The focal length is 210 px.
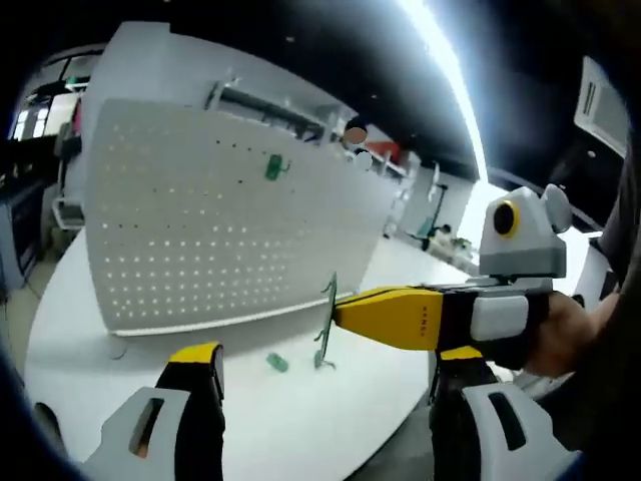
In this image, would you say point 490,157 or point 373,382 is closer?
point 373,382

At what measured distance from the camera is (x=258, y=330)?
40.6 cm

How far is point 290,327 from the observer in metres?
0.451

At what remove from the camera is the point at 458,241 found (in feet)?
11.118

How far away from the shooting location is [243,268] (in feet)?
1.207

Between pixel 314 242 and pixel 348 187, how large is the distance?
143mm

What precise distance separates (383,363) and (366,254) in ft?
1.099

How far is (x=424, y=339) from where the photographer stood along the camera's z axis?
7.9cm

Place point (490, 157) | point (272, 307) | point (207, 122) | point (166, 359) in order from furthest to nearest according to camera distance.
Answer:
point (490, 157) > point (272, 307) > point (166, 359) > point (207, 122)

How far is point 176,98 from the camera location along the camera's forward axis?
1.606 m

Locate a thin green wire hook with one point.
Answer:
[326, 330]

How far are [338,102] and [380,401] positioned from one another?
3926 mm

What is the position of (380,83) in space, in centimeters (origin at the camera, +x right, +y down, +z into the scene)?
(83.1, -236.0, 238.5)

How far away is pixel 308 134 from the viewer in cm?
294.8

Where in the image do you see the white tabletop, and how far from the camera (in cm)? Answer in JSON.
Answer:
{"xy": [300, 421], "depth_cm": 23.6}

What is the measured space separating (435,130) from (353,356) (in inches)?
164.22

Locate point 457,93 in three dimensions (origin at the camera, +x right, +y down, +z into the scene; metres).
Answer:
(1.626, -1.834, 1.704)

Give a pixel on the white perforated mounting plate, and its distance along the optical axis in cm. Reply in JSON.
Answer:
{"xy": [220, 230], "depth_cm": 30.8}

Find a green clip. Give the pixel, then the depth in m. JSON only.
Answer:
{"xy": [272, 167], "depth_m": 0.324}

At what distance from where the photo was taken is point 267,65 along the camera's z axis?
210.8 cm
